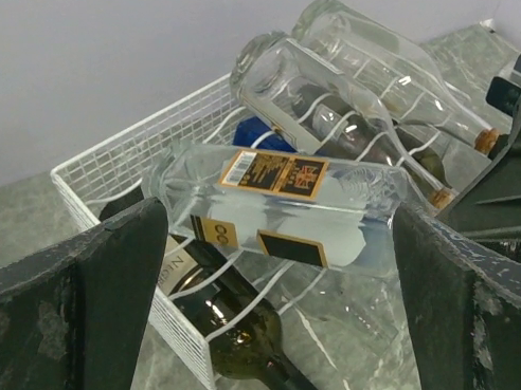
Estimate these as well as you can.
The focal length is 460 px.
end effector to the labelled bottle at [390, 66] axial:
0.326 meters.
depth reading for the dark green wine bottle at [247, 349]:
0.380 meters.
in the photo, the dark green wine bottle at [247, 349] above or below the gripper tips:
Below.
